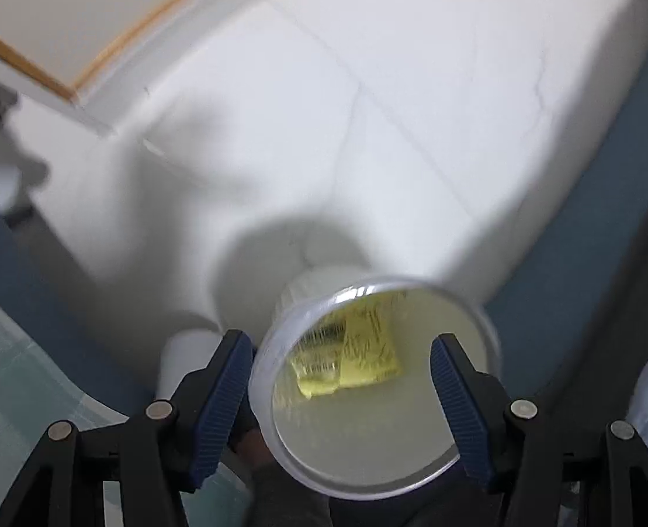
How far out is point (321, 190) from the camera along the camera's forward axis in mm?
454

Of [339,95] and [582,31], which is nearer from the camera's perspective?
[339,95]

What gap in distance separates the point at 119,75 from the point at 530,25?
69.2 cm

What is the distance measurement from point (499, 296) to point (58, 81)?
62.6 centimetres

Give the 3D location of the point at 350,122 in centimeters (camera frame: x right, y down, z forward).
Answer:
(3.5, -18.6, 45.0)

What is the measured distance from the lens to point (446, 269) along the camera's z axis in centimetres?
50.1

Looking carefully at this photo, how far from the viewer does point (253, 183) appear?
436 mm

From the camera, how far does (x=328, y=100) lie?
17.33 inches

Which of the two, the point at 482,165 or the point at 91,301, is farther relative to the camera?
the point at 482,165

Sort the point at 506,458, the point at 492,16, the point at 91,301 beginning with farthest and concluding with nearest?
the point at 492,16 → the point at 91,301 → the point at 506,458

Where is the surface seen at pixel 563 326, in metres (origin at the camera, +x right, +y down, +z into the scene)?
(0.279, 0.076, 0.350)

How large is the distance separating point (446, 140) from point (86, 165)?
503 mm

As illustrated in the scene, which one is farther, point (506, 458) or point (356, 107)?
point (356, 107)

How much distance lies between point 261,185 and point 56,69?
282mm

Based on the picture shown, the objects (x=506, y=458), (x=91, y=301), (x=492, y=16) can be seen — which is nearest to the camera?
(x=506, y=458)

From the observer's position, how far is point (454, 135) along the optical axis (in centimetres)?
48.2

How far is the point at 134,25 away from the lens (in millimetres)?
260

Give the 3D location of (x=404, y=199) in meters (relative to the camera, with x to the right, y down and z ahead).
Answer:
(0.110, -0.086, 0.477)

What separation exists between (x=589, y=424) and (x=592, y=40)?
80.6cm

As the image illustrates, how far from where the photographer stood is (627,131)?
1.553 ft

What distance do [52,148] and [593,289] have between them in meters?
0.719

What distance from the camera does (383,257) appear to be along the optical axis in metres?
0.480

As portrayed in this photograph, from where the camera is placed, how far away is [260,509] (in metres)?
0.258
